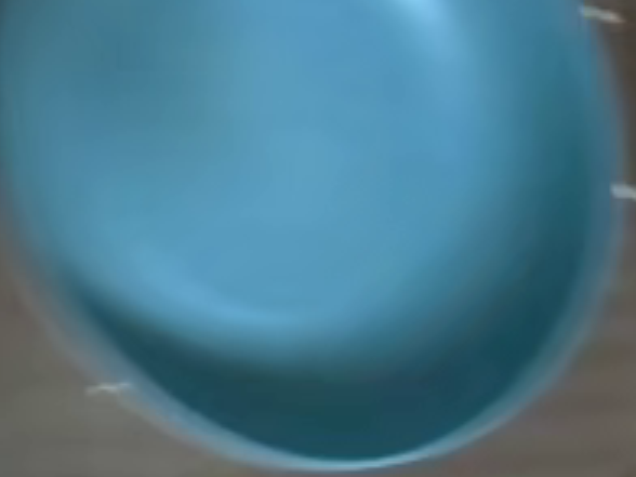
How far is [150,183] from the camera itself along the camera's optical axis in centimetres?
32.1

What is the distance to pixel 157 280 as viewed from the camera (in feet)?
1.042

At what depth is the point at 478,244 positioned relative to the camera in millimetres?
359

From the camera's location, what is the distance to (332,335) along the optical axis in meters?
0.341

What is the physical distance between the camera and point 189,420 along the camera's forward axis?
268 mm

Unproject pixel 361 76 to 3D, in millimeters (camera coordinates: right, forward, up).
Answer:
(15, 362, 56)

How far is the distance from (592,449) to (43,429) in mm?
196

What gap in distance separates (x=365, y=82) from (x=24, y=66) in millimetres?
122

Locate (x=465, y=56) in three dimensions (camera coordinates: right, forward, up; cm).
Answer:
(5.2, 36.8, 6.4)

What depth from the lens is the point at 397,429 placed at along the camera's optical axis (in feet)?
1.003

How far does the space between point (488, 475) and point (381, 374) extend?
61mm

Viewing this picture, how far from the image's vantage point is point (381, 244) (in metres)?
0.355

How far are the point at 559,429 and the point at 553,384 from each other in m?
0.016

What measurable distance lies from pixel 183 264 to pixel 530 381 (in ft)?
0.358

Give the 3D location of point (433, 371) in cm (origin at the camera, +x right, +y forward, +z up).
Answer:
(3.6, 33.2, -4.1)

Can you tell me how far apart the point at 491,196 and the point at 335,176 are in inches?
2.18

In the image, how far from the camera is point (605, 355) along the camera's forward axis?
39.6 centimetres

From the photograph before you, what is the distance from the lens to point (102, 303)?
0.302m
